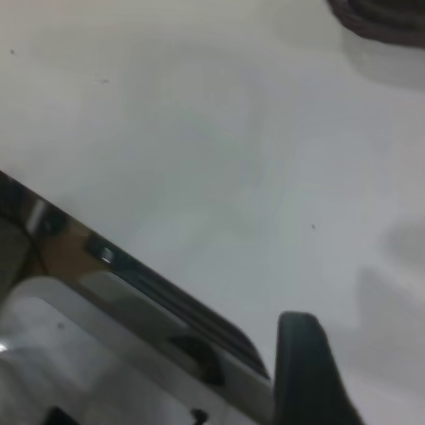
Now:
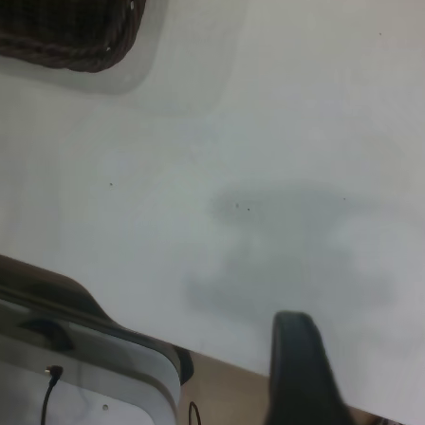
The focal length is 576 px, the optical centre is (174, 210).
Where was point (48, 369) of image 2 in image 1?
[194, 411]
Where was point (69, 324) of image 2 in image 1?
[224, 353]
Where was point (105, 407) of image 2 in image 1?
out of view
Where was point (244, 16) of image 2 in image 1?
out of view
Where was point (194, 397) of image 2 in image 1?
out of view
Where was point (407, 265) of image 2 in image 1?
out of view
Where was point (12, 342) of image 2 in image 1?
[162, 361]
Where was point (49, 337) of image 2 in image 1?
[201, 364]
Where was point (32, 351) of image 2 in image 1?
[180, 377]
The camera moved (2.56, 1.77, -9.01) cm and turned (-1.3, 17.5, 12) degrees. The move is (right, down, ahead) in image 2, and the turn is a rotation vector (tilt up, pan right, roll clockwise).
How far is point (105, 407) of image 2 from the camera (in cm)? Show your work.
Same point in image 1: out of view, so can't triangulate
Estimated depth ≈ 81.3 cm
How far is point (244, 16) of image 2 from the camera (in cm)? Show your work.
Same point in image 1: out of view, so can't triangulate
Estimated depth ≈ 47.4 cm
